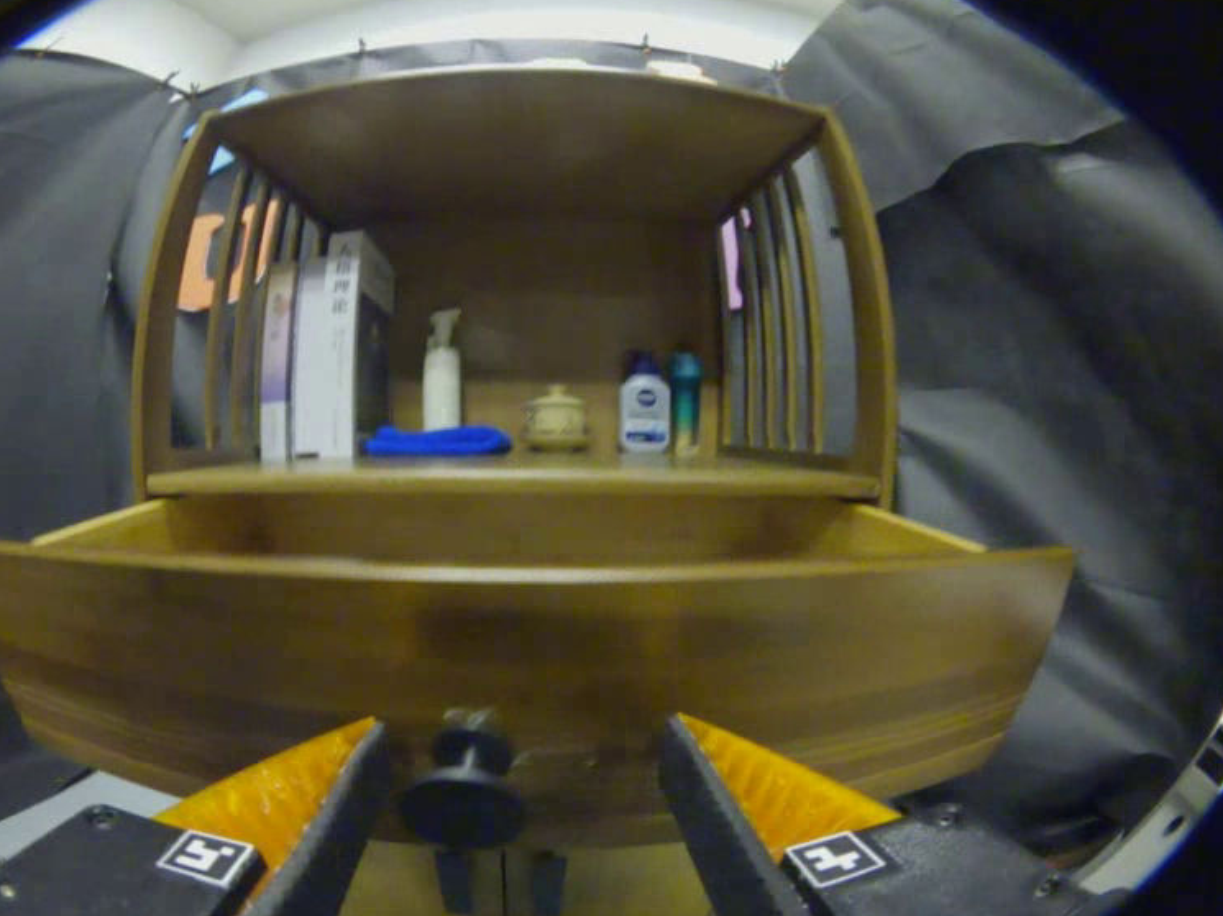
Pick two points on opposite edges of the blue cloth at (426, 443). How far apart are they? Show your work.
Real size ≈ 14.8 cm
Edge pixels: (363, 443), (511, 443)
Apparent size = 511 − 363 = 148 px
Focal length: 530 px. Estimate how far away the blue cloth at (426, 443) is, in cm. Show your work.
Distance = focal length × real size / apparent size = 530 × 14.8 / 148 = 53.0 cm
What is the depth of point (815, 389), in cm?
39.5
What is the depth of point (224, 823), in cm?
7.4
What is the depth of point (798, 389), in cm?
44.6
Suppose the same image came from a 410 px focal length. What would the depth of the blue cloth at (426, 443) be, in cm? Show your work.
Distance = focal length × real size / apparent size = 410 × 14.8 / 148 = 41.0 cm
